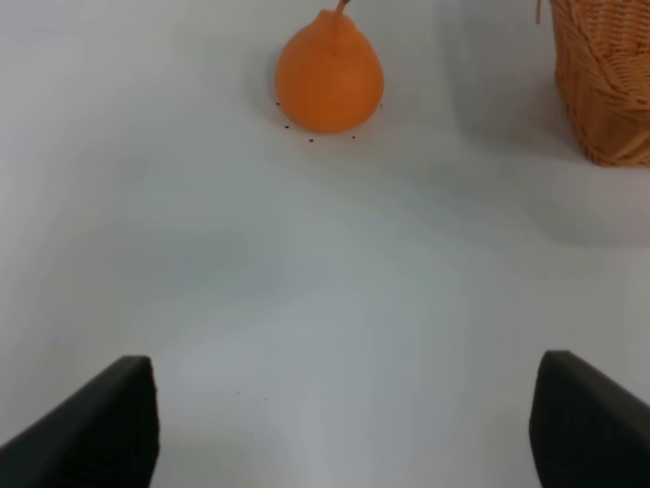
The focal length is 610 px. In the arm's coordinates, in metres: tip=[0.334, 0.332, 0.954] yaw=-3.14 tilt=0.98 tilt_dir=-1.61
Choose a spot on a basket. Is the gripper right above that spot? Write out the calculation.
Basket: at (604, 76)
Going straight down, the gripper lands: below the picture
Error right in the picture ≈ 0.181 m
Error up in the picture ≈ 0.263 m
Picture right, in the arm's axes = (cos(yaw), sin(yaw)) = (cos(-3.14), sin(-3.14)) = (-1.000, -0.002)
Picture up, in the arm's axes = (-sin(yaw), cos(yaw)) = (0.002, -1.000)
Move = error right · picture right + error up · picture up = 0.181 · (-1.000, -0.002) + 0.263 · (0.002, -1.000) = (-0.180, -0.263) m
New position = tip + move = (0.334, 0.332) + (-0.180, -0.263) = (0.154, 0.069) m
Distance to move = √((-0.180)² + (-0.263)²) = 0.319 m
Lined up (within 0.02 m)? 0.319 ≥ 0.02, so no
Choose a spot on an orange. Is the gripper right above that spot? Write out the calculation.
Orange: at (330, 74)
Going straight down, the gripper lands: below the picture
Error right in the picture ≈ 0.010 m
Error up in the picture ≈ 0.302 m
Picture right, in the arm's axes = (cos(yaw), sin(yaw)) = (cos(-3.14), sin(-3.14)) = (-1.000, -0.002)
Picture up, in the arm's axes = (-sin(yaw), cos(yaw)) = (0.002, -1.000)
Move = error right · picture right + error up · picture up = 0.010 · (-1.000, -0.002) + 0.302 · (0.002, -1.000) = (-0.009, -0.302) m
New position = tip + move = (0.334, 0.332) + (-0.009, -0.302) = (0.325, 0.030) m
Distance to move = √((-0.009)² + (-0.302)²) = 0.302 m
Lined up (within 0.02 m)? 0.302 ≥ 0.02, so no
